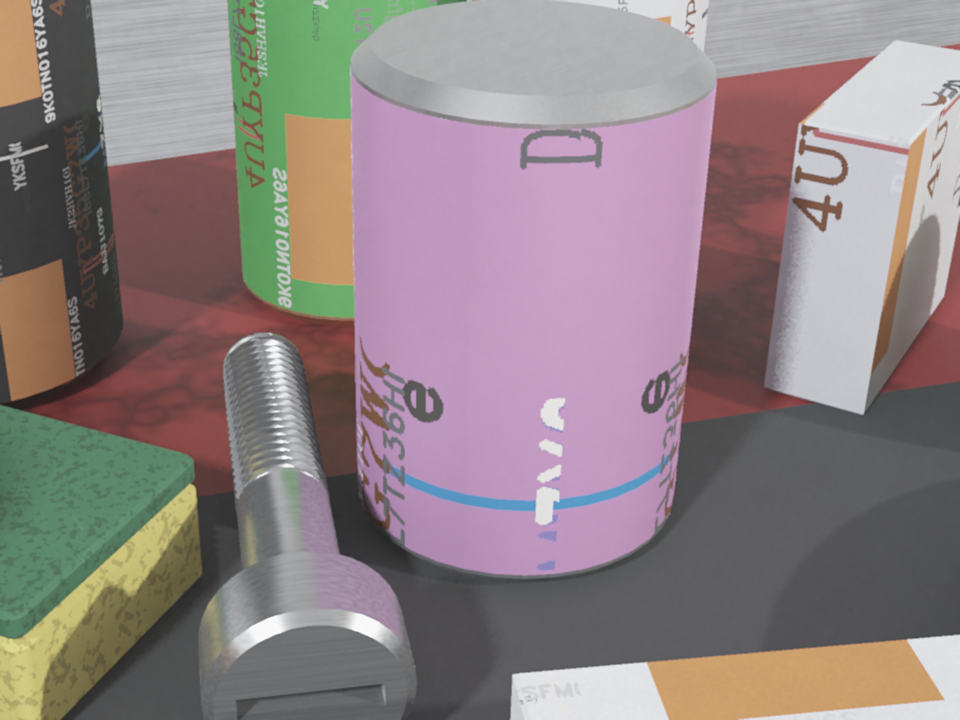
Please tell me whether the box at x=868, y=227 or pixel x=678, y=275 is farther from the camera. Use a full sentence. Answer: Comparing how far the box at x=868, y=227 and pixel x=678, y=275 are from the camera, the farther is the box at x=868, y=227.
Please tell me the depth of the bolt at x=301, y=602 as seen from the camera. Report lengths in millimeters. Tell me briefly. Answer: The camera depth at the bolt at x=301, y=602 is 255 millimetres.
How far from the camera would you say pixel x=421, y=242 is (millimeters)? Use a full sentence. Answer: The estimated depth of pixel x=421, y=242 from the camera is 289 millimetres.
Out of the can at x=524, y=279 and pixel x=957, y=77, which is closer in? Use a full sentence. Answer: Out of the can at x=524, y=279 and pixel x=957, y=77, closest to the camera is the can at x=524, y=279.
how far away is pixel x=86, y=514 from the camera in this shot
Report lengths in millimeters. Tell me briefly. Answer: Looking through the camera, pixel x=86, y=514 is about 288 millimetres away.
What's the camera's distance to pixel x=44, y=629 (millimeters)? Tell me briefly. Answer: Pixel x=44, y=629 lies at roughly 270 millimetres from the camera.
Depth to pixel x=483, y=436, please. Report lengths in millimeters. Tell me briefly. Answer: The camera depth at pixel x=483, y=436 is 303 millimetres.
